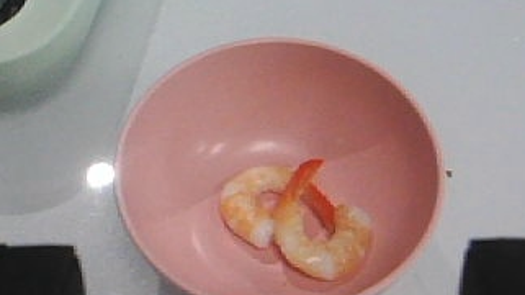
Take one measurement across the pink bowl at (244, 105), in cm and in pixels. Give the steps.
Actual size ≈ 13.1 cm
Opposite edges: (116, 178), (442, 178)
Size in the image = 442 − 116 = 326 px
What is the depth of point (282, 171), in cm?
37.6
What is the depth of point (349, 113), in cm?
36.9
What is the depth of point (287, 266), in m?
0.348
